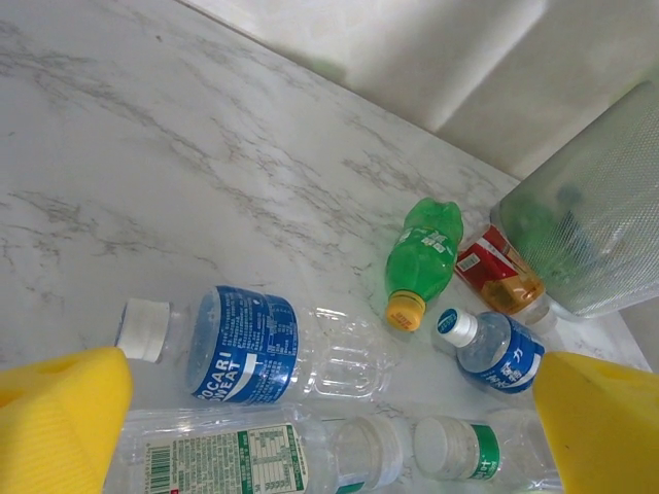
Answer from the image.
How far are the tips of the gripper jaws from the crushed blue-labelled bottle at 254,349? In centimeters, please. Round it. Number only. 12
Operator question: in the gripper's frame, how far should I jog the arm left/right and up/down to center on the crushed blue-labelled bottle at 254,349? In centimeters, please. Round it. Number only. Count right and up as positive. (-4, -8)
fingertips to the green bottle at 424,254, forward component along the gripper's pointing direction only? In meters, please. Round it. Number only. 0.24
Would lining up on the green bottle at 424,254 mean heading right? Yep
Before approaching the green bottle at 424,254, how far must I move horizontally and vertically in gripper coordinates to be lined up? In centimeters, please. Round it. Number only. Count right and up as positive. (8, -11)
